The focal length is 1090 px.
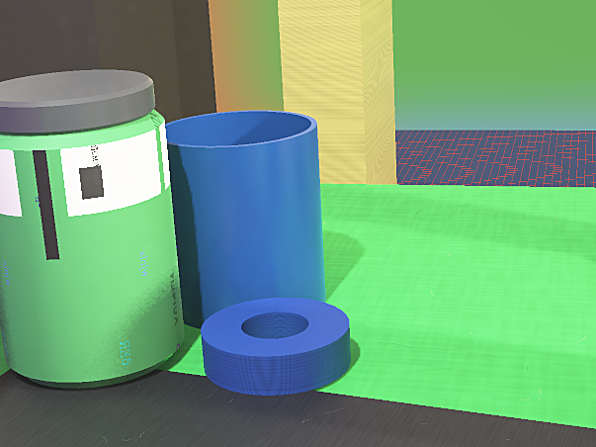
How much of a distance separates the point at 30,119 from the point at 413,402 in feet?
0.673

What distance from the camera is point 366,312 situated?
1.876 ft

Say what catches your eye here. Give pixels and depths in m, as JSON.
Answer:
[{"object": "mug", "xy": [245, 209], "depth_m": 0.536}, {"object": "jar", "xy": [79, 225], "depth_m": 0.470}]

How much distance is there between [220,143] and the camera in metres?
0.609

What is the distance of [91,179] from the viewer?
466mm

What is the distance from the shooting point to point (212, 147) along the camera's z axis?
0.527 m

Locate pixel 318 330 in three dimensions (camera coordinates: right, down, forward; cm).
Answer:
(1.0, 4.9, 50.1)

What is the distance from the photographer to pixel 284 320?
0.526m

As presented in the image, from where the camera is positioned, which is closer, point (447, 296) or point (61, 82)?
point (61, 82)

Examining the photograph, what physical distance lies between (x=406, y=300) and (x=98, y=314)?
7.08 inches

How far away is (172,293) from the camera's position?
51.3cm

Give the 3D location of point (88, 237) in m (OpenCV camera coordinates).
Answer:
(-0.092, 0.006, 0.473)

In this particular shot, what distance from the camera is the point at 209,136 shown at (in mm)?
606

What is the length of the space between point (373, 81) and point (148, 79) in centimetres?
131.0

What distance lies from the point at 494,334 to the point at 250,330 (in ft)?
0.395

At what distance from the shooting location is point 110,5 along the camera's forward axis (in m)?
1.743
